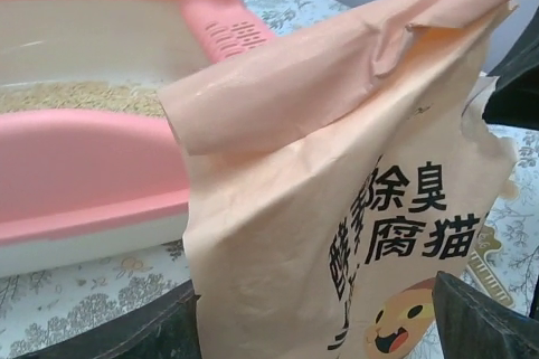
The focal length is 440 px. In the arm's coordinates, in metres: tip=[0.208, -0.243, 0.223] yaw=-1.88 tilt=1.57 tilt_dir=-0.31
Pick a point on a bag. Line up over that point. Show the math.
Bag: pixel (346, 182)
Where the gripper would land: (329, 281)
Offset right in the image ≈ -0.004 m
Offset up in the image ≈ 0.008 m
Image right, in the arm's axes = (cos(yaw), sin(yaw)) = (cos(-1.88), sin(-1.88)) = (-0.304, -0.953)
Image up, in the arm's axes = (-sin(yaw), cos(yaw)) = (0.953, -0.304)
Move = offset right × image right + offset up × image up = -0.004 × (-0.304, -0.953) + 0.008 × (0.953, -0.304) = (0.009, 0.001) m
Goal = tip + move = (0.208, -0.243) + (0.009, 0.001) = (0.217, -0.242) m
Distance to move = √(0.009² + 0.001²) = 0.009 m
Lined up to begin with (within 0.02 m)? 0.009 < 0.02, so yes
